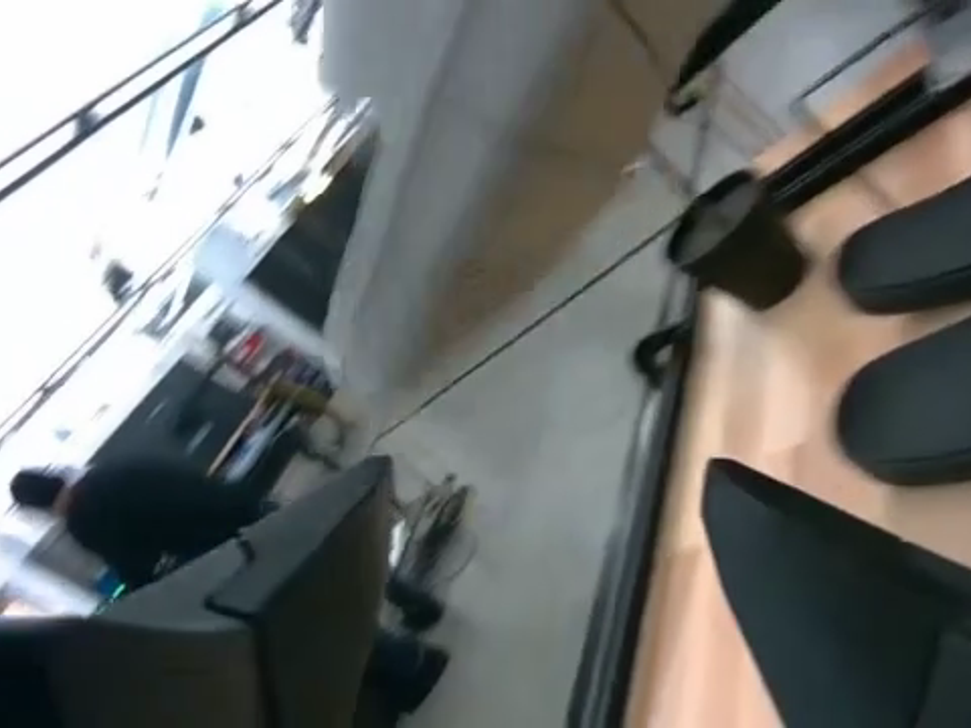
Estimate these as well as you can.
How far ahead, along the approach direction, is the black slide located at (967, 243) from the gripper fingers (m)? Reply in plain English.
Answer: The approach-axis offset between the TCP and the black slide located at (967, 243) is 0.322 meters.
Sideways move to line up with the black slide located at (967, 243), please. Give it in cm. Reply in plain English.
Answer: Laterally, the black slide located at (967, 243) lies away from the gripper tips by 29.3 centimeters to the right.
